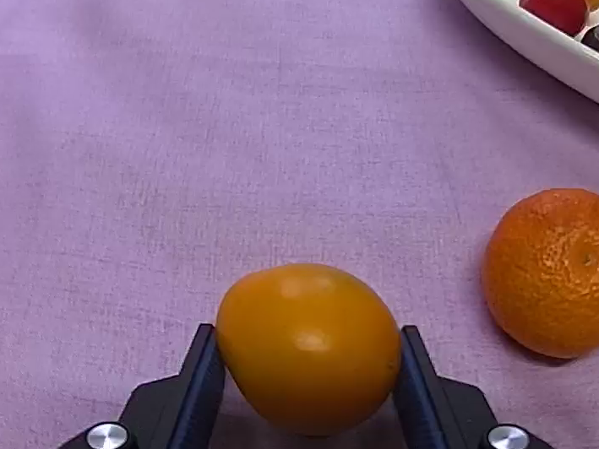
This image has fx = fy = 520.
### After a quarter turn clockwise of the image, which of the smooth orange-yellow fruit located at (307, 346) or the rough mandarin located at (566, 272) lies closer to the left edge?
The smooth orange-yellow fruit

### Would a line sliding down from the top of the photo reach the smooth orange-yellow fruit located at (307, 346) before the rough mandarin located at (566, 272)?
No

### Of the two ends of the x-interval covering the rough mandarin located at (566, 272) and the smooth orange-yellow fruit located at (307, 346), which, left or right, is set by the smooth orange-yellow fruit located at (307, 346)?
Left

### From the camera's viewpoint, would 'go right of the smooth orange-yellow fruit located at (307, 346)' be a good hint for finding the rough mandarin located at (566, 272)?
Yes

